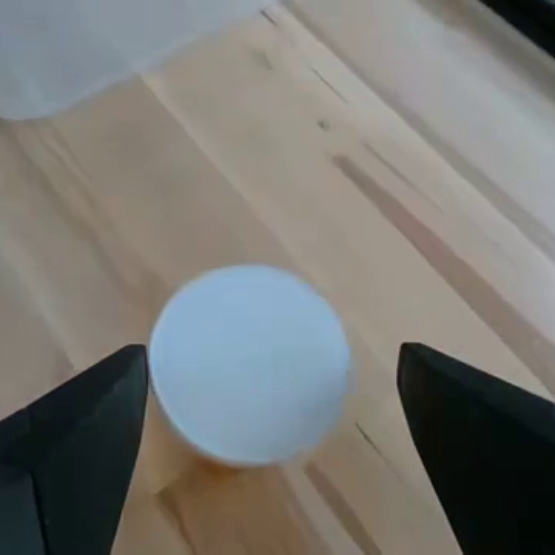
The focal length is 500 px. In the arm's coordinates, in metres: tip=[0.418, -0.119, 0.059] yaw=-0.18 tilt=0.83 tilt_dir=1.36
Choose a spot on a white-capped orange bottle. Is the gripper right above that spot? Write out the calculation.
White-capped orange bottle: pixel (247, 366)
Going straight down, the gripper lands at: (283, 361)
Error right in the picture ≈ -0.009 m
Error up in the picture ≈ -0.002 m
Picture right, in the arm's axes = (cos(yaw), sin(yaw)) = (cos(-0.18), sin(-0.18)) = (0.984, -0.179)
Picture up, in the arm's axes = (-sin(yaw), cos(yaw)) = (0.179, 0.984)
Move = error right * picture right + error up * picture up = -0.009 * (0.984, -0.179) + (-0.002) * (0.179, 0.984) = (-0.009, 0.000) m
Goal = tip + move = (0.418, -0.119) + (-0.009, 0.000) = (0.409, -0.119) m
Length of the move = sqrt((-0.009)^2 + 0.000^2) = 0.009 m
Lined up (within 0.02 m)? 0.009 < 0.02, so yes
